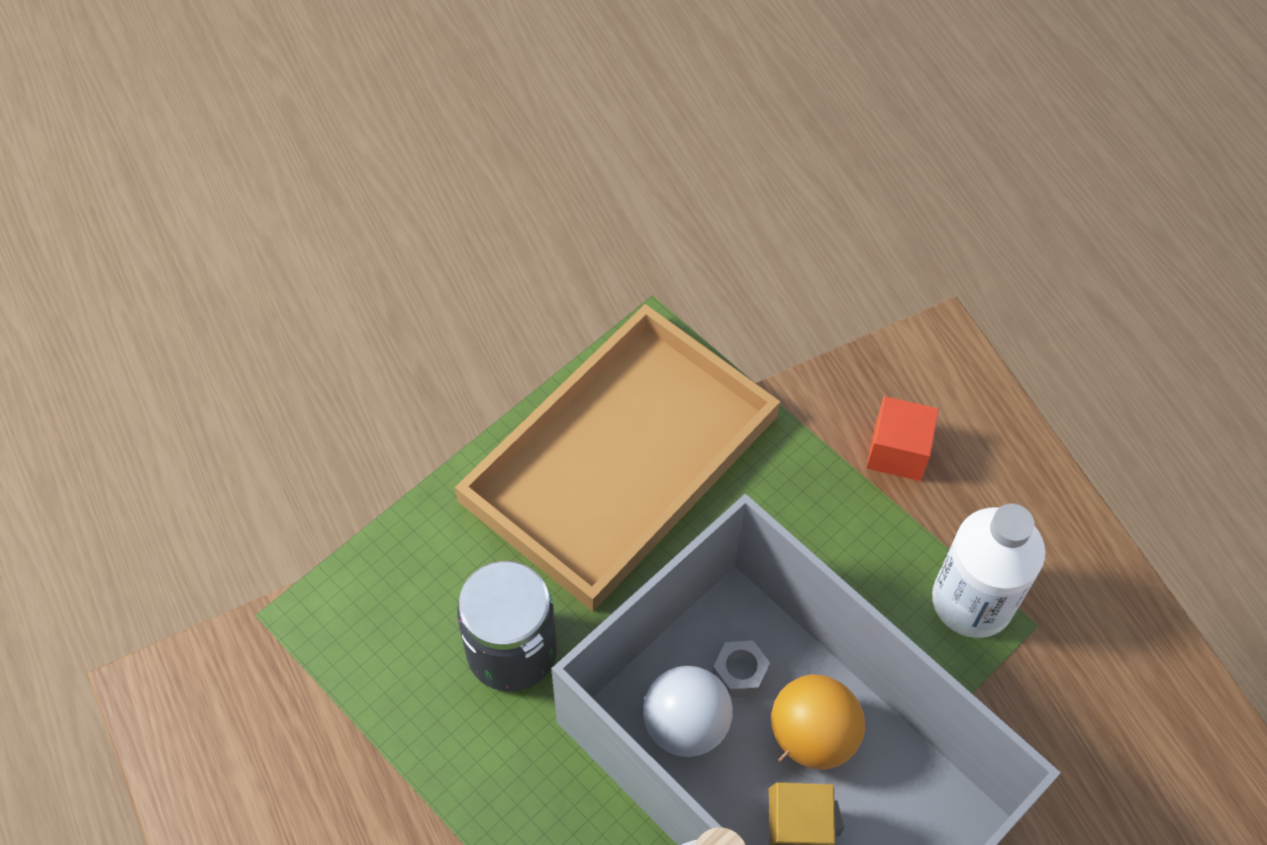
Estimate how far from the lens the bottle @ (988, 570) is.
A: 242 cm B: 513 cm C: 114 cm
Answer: C
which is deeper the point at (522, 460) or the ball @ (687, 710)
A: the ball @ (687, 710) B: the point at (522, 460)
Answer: B
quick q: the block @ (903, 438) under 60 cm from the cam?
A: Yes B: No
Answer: B
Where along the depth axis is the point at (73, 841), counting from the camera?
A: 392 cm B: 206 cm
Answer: B
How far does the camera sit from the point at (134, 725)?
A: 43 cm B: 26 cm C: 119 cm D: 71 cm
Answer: C
